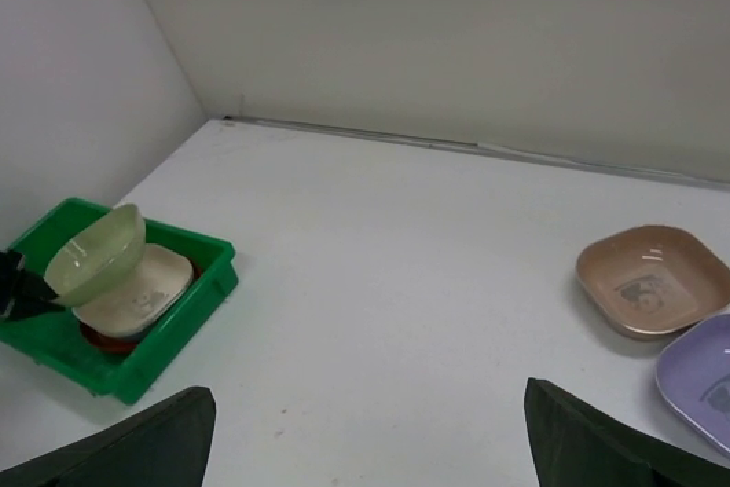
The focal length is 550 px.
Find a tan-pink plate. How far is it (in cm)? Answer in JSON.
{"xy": [652, 278], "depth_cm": 61.7}
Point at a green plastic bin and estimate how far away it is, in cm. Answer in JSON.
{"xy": [50, 337], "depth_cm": 74.5}
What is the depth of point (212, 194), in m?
0.895
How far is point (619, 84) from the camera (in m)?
0.687
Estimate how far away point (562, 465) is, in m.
0.118
